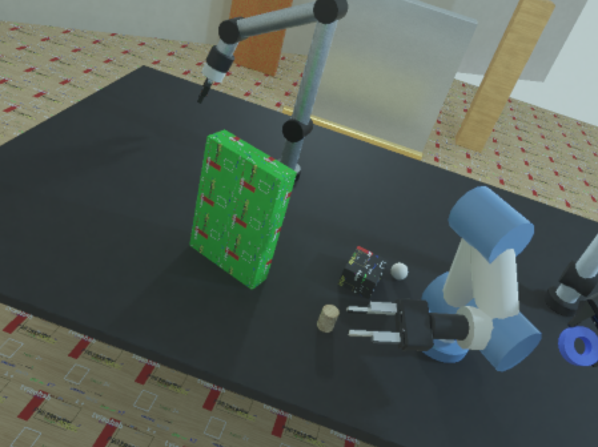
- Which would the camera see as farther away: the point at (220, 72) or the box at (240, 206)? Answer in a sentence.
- That would be the point at (220, 72).
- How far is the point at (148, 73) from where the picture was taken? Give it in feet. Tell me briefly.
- Roughly 6.3 feet from the viewpoint.
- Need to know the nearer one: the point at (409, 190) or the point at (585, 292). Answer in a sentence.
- It's the point at (585, 292).
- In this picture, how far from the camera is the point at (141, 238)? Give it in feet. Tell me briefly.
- Depth: 4.0 feet.
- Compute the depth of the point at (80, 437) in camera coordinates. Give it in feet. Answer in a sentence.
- The depth is 5.0 feet.
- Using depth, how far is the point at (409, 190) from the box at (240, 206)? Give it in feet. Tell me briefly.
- Best guess: 2.6 feet.
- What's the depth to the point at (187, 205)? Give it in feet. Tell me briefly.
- About 4.5 feet.
